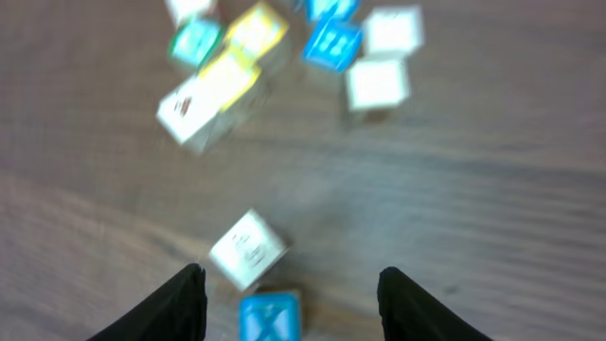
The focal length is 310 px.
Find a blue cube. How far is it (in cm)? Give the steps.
Pixel: (270, 317)
Edges: (240, 316), (299, 316)
Apparent size = 299 - 240 = 59 px
Physical size ≈ 3.1 cm
Depth = focal length × physical size / apparent size = 310 × 3.1 / 59 = 16.3 cm
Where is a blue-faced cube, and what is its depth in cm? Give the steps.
Pixel: (335, 41)
Edges: (324, 67), (341, 21)
Apparent size = √((341 - 324)² + (67 - 21)²) = 49 px
Physical size ≈ 3.3 cm
Depth = focal length × physical size / apparent size = 310 × 3.3 / 49 = 20.9 cm
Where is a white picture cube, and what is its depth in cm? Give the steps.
Pixel: (247, 251)
Edges: (224, 272), (270, 229)
Apparent size = √((270 - 224)² + (272 - 229)²) = 63 px
Physical size ≈ 3.4 cm
Depth = focal length × physical size / apparent size = 310 × 3.4 / 63 = 16.7 cm
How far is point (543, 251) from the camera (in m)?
0.184
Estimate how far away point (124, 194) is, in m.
0.213
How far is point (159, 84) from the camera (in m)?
0.233
